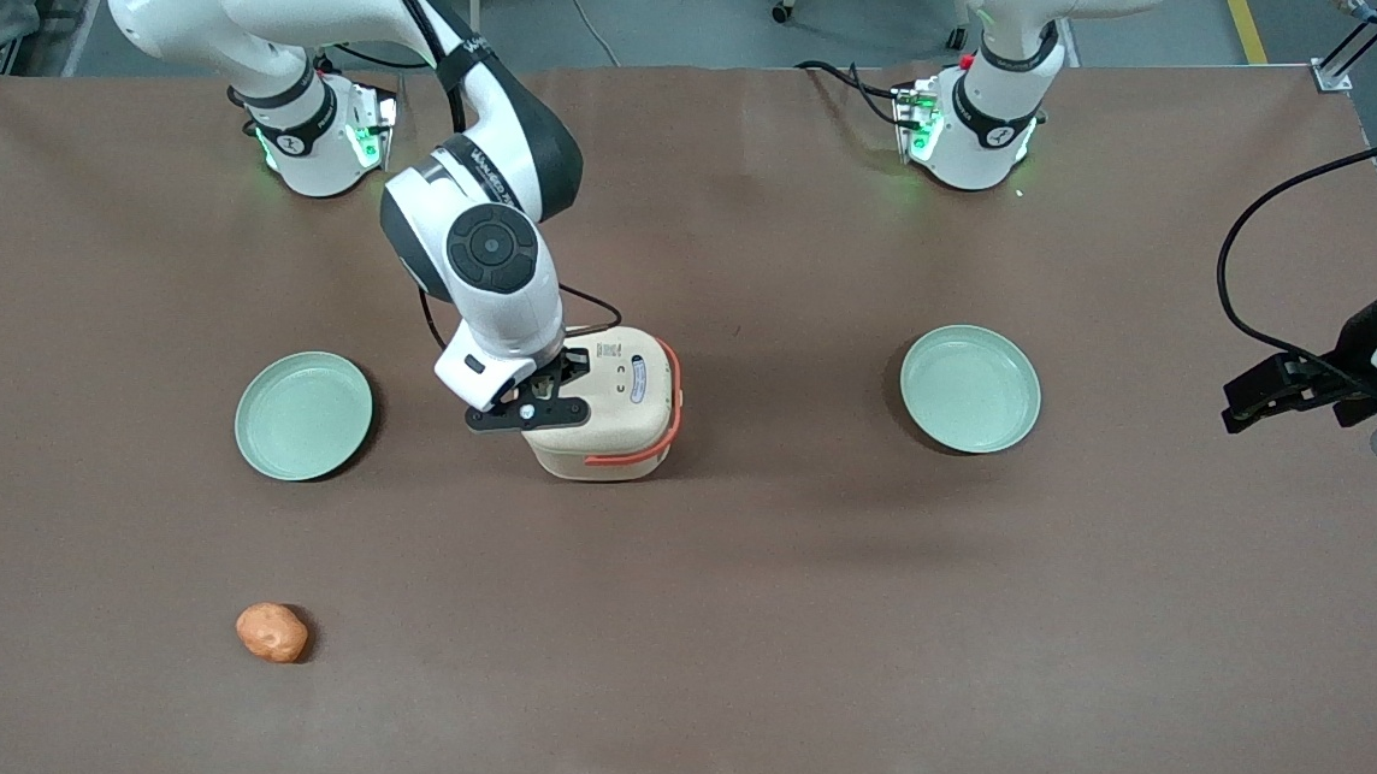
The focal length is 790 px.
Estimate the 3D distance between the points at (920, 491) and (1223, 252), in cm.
64.5
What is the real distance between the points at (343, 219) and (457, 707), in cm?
78.7
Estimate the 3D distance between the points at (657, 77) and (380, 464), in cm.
79.7
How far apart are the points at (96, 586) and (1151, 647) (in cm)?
140.3
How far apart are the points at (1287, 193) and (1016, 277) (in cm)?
48.2
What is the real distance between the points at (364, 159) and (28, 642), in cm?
83.9
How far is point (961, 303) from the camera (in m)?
1.206
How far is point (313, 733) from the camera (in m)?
1.007
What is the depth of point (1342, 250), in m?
1.230
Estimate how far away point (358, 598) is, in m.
1.066
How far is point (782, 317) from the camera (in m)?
1.201
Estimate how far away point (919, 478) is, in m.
1.107
